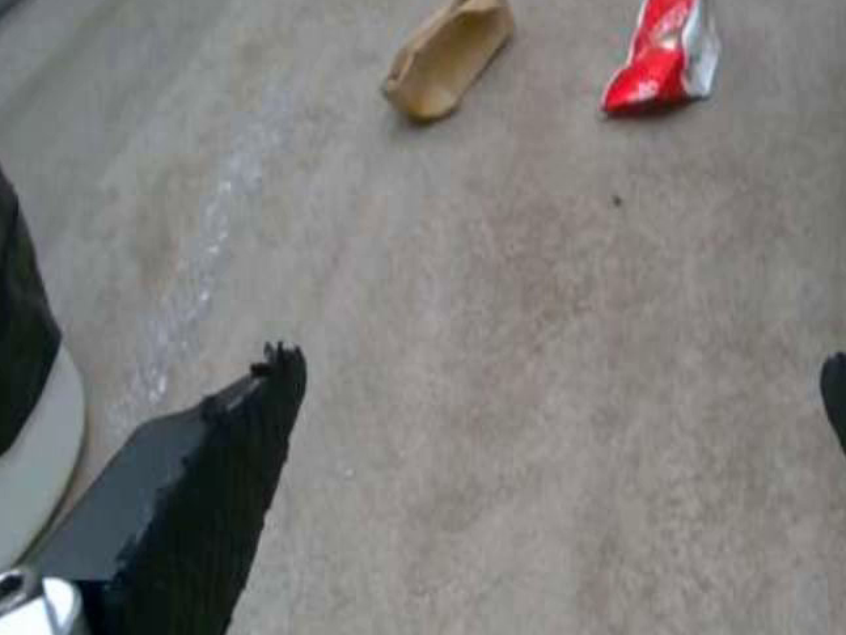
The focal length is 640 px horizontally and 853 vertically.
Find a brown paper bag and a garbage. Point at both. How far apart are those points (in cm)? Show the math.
Brown paper bag: at (459, 41), depth ≈ 65.3 cm
Garbage: at (672, 56), depth ≈ 59.4 cm
Offset across the image ≈ 20.7 cm
Depth offset = 65.3 - 59.4 = 5.9 cm
Straight-line distance = √(offset across the image² + depth offset²) = √(20.7² + 5.9²) = 21.5 cm
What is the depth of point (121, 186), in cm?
65.2
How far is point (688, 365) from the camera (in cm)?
46.3
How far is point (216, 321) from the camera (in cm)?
53.7
